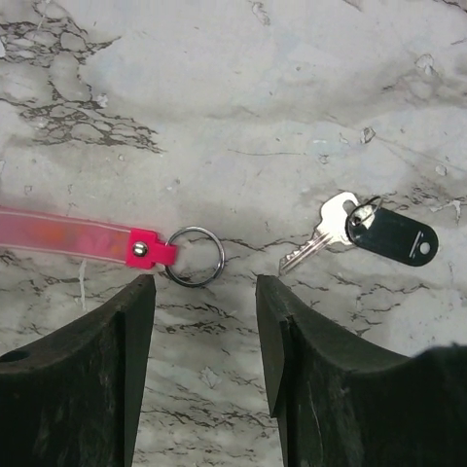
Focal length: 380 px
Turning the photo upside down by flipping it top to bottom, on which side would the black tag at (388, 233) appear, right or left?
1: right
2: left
1
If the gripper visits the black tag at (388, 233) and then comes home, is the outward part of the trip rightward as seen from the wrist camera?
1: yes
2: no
1
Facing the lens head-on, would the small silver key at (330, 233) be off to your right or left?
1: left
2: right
1
